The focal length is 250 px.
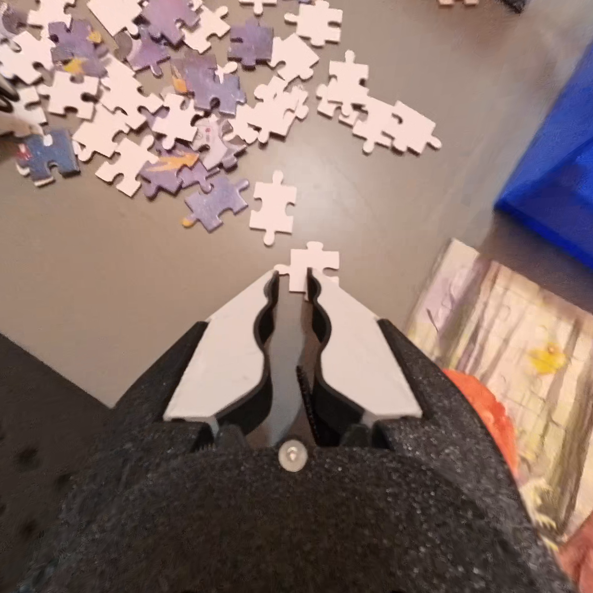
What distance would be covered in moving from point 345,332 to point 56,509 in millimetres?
160

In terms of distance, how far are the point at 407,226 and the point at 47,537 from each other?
0.252m

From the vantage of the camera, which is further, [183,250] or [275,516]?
[183,250]

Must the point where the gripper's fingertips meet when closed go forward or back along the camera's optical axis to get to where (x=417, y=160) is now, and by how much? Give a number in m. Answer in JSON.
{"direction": "forward", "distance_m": 0.021}

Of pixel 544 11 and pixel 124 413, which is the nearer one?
pixel 124 413

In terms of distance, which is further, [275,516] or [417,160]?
[417,160]

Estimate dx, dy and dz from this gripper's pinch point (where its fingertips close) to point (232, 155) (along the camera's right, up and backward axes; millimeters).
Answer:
(-41, 77, -11)

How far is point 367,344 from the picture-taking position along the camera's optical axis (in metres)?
0.084

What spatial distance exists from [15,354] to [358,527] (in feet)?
0.633

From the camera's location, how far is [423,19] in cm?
19.0

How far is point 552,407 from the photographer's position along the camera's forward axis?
0.503 ft

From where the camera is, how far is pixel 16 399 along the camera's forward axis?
0.412ft

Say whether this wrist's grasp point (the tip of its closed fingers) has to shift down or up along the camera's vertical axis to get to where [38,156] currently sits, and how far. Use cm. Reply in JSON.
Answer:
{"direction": "up", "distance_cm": 7.3}

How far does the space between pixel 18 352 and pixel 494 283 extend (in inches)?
11.42

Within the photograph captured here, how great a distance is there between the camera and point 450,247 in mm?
165

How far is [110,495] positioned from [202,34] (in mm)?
260

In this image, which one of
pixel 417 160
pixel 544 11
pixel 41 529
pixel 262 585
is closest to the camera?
pixel 262 585

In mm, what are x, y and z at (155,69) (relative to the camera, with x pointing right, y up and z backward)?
(-97, 157, -172)

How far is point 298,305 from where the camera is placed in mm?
155

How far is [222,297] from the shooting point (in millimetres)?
154

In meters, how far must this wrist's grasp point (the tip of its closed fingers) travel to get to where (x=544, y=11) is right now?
0.292

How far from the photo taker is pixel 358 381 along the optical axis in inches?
2.81

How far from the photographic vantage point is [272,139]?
170 millimetres

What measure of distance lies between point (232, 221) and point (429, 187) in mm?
136

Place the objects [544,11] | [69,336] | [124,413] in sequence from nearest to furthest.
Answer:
[124,413]
[69,336]
[544,11]

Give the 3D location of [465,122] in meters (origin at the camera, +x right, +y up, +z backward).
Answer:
(0.122, 0.125, -0.179)

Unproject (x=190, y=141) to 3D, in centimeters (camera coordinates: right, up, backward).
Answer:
(-7.0, 10.2, -16.5)
